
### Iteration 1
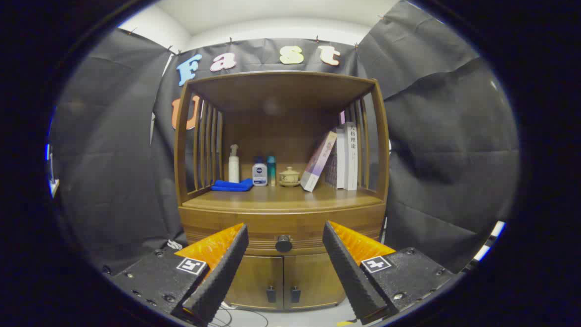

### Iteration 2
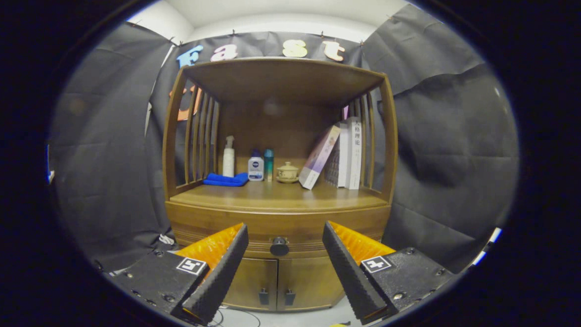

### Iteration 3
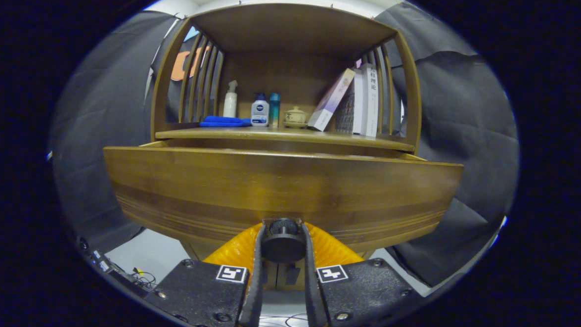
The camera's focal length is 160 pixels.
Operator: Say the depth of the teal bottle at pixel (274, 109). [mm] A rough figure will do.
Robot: 545
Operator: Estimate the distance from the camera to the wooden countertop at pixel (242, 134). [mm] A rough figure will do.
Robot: 243
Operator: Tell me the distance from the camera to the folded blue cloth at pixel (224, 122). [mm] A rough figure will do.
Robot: 425
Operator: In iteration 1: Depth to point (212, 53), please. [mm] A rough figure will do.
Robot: 997
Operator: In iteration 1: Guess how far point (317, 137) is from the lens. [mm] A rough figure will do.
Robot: 722
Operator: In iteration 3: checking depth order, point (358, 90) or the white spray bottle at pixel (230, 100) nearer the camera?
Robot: point (358, 90)
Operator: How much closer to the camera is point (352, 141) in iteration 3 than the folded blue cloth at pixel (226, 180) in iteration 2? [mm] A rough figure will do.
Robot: 252
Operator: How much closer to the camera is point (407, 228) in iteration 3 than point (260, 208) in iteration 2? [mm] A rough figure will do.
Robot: 164
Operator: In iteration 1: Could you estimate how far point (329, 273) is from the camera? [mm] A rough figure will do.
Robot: 349
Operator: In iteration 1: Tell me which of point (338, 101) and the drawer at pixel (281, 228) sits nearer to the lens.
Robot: drawer at pixel (281, 228)
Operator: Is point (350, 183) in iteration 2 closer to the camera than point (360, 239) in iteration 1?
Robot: No
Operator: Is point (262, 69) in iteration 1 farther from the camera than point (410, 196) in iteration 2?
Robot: Yes
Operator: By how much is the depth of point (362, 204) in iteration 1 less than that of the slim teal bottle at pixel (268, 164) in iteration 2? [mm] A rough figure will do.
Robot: 264
